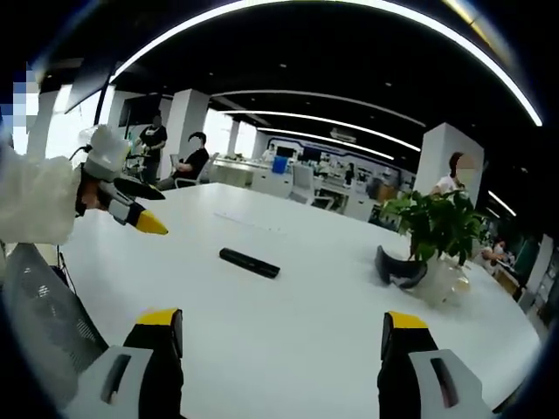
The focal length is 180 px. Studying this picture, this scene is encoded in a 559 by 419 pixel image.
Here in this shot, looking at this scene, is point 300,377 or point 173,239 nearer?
point 300,377

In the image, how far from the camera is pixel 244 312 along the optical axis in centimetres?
28.2

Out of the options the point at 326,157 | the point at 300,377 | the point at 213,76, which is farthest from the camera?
the point at 326,157

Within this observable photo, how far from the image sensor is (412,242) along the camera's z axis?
1.524 ft

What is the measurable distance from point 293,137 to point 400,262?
4.718m

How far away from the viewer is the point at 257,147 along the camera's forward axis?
183.00 inches

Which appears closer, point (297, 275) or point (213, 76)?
point (297, 275)

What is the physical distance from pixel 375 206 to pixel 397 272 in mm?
2290

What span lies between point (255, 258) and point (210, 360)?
295mm

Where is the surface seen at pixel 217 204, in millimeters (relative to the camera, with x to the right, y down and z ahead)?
(-299, -89, 826)

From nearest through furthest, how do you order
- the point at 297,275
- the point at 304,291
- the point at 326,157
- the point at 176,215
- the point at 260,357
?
the point at 260,357
the point at 304,291
the point at 297,275
the point at 176,215
the point at 326,157

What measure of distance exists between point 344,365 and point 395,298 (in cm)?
26.5

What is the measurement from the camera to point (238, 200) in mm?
969

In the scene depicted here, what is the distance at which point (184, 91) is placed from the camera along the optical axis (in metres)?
2.655

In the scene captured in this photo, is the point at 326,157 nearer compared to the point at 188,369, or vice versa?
the point at 188,369

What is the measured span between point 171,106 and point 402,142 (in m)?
5.341

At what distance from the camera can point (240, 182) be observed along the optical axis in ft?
11.156

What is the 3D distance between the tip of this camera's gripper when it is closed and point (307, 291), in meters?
0.262

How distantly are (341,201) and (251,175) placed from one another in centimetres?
159.8

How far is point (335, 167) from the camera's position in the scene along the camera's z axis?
4.515 meters

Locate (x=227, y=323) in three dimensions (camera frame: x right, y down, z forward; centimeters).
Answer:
(-8.4, 15.7, 25.1)

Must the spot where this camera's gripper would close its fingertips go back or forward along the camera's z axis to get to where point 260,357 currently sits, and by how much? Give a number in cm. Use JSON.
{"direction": "forward", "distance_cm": 7.7}

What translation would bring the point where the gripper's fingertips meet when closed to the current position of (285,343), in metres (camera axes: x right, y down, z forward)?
(-0.005, 0.126, 0.109)

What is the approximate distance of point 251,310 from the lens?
0.291 metres

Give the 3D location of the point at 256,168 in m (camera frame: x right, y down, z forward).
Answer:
(-0.432, -0.989, 3.143)

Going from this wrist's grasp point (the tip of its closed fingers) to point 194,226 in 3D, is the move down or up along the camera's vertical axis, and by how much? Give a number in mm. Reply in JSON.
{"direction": "up", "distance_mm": 46}

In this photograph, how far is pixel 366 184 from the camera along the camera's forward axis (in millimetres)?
3071
